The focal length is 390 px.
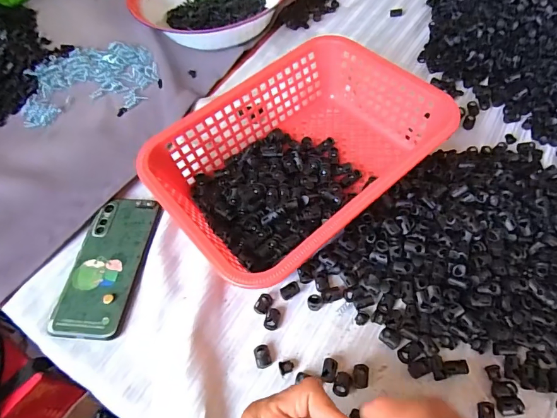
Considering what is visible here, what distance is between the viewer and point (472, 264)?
14.43 inches

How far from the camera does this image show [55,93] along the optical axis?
0.61 meters

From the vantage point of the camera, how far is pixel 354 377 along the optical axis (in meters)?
0.35

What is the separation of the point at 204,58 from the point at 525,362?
1.877 feet

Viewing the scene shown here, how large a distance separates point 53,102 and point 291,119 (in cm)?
35.5

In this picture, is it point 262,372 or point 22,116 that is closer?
point 262,372

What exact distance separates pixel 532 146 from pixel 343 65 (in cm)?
25.5

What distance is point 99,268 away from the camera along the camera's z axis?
430 millimetres

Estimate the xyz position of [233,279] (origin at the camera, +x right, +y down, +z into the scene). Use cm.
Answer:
(-3.6, 5.8, 32.8)

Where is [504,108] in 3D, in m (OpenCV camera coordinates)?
(0.300, -0.134, 0.505)

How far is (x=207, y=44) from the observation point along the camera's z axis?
623mm

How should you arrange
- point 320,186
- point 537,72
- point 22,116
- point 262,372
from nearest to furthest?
point 262,372 < point 320,186 < point 537,72 < point 22,116

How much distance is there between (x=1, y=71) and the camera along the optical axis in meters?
0.62

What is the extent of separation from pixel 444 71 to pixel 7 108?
24.64 inches

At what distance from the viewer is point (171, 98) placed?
0.57m

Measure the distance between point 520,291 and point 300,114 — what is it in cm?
32.8

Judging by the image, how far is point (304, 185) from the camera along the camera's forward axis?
0.44 metres

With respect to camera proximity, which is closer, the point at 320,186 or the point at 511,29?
the point at 320,186

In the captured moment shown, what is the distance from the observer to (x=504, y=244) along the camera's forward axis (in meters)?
0.37

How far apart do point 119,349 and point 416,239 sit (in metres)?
0.31

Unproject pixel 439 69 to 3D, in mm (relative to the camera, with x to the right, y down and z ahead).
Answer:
(230, -198, 546)

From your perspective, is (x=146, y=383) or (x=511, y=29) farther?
(x=511, y=29)

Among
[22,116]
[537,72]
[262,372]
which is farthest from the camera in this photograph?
[22,116]
